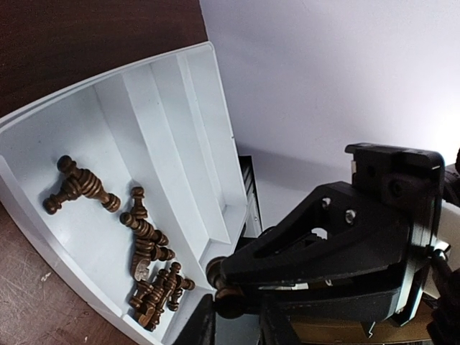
The straight-line distance between the gripper tips and the pawn at (70, 190) is twelve centimetres.
In the end effector's own frame, reaching the white tray at (146, 149) takes a move of seven centimetres to the left, four centimetres up and eleven centimetres forward.
